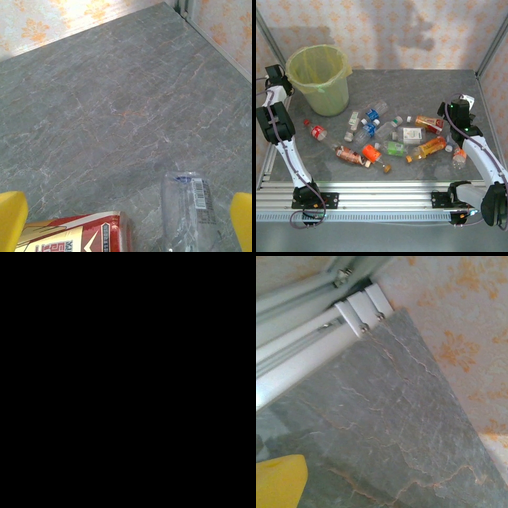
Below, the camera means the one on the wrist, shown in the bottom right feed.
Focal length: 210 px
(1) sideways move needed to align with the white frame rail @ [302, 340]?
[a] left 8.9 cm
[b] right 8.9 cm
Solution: [a] left 8.9 cm
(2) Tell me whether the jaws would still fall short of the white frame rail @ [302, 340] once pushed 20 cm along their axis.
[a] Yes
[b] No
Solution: [b] No
